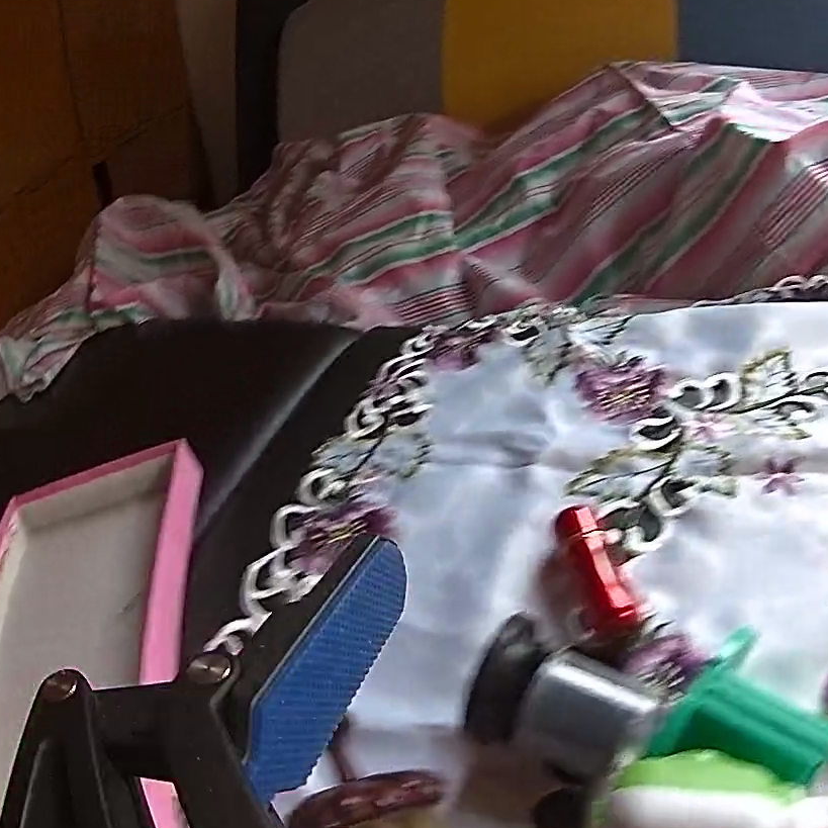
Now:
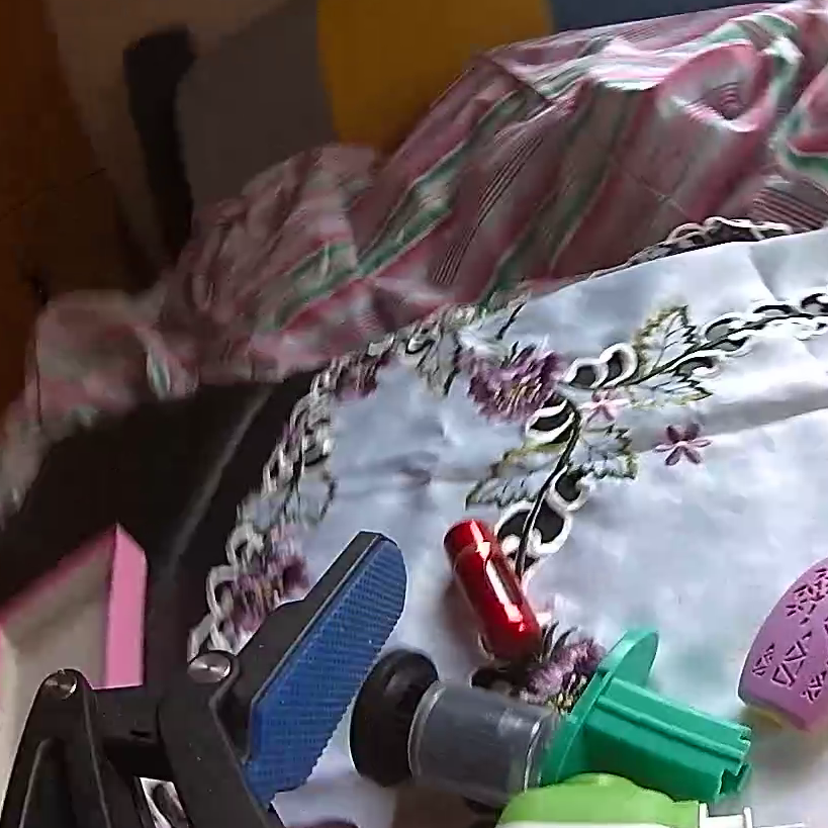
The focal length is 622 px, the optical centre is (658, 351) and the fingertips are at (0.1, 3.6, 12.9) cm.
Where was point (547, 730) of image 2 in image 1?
[661, 707]
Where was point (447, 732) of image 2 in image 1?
[561, 698]
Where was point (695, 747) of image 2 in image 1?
[793, 737]
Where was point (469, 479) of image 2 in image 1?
[572, 469]
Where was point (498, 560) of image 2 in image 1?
[610, 548]
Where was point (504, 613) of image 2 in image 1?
[609, 598]
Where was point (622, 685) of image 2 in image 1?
[734, 675]
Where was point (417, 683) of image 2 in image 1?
[539, 648]
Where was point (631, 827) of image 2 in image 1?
[742, 799]
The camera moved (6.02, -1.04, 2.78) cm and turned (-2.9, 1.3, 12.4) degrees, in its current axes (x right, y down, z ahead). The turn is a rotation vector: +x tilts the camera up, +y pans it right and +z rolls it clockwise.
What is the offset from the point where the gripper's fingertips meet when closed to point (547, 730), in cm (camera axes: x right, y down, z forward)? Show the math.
Same point in image 1: (661, 707)
Lens distortion: too large to triangulate
Depth by eye ≈ 17.6 cm
Right of the camera ≈ -3.7 cm
Down from the camera ≈ 12.5 cm
Offset = (right, down, depth) - fingertips = (-3.7, 12.5, 17.6) - (0.1, 3.6, 12.9) = (-3.8, 8.9, 4.7) cm
Between the fingers? no
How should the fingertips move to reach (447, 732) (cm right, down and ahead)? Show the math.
Same point in image 1: (561, 698)
Lens distortion: too large to triangulate
Depth by eye ≈ 17.1 cm
Right of the camera ≈ -7.1 cm
Down from the camera ≈ 12.8 cm
Offset = (right, down, depth) - fingertips = (-7.1, 12.8, 17.1) - (0.1, 3.6, 12.9) = (-7.2, 9.2, 4.2) cm
Between the fingers? no
